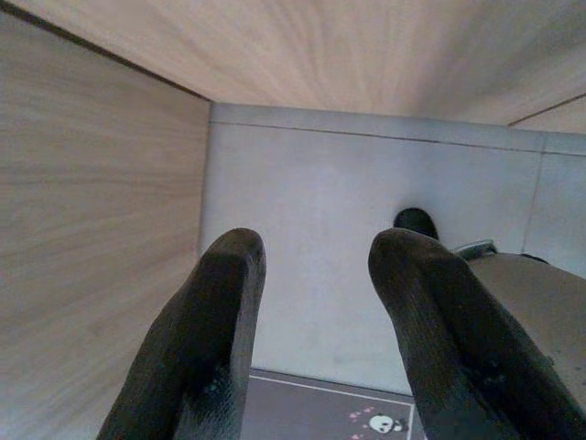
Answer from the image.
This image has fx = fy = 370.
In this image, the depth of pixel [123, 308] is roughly 52.4 cm.
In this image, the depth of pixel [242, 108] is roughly 67.6 cm.
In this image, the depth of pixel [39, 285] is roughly 38.2 cm.
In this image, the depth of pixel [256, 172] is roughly 68.9 cm.
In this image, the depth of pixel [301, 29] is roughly 28.2 cm.
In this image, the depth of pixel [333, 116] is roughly 64.6 cm.
